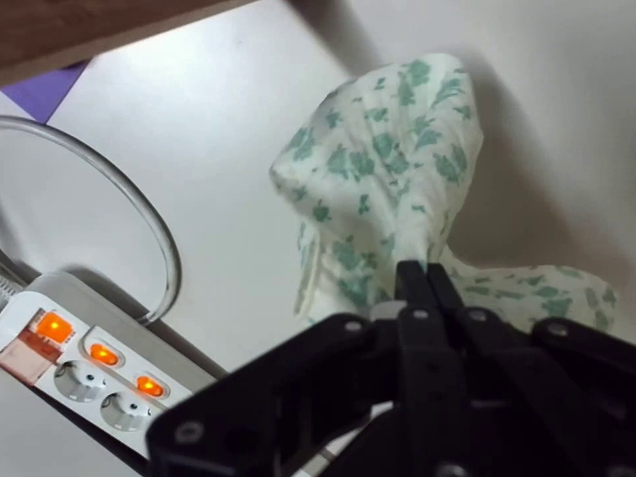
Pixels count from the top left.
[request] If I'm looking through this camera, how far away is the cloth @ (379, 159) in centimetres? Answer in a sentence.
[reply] Its depth is about 20.5 centimeters.
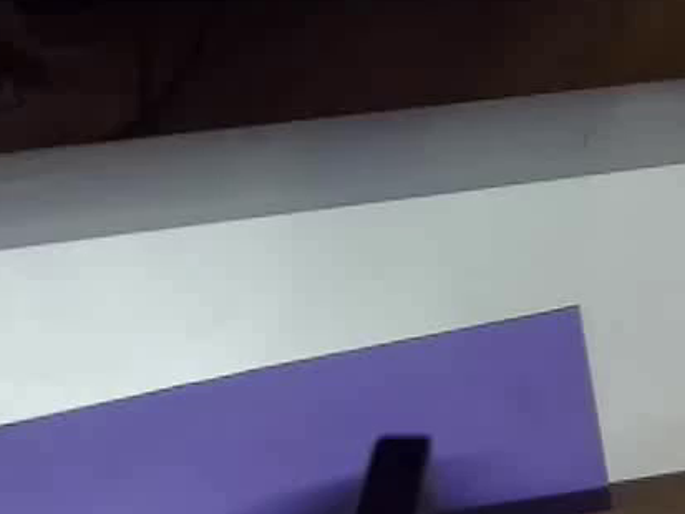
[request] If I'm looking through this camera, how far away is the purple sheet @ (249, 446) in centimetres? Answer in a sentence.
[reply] Its depth is about 49.5 centimeters.
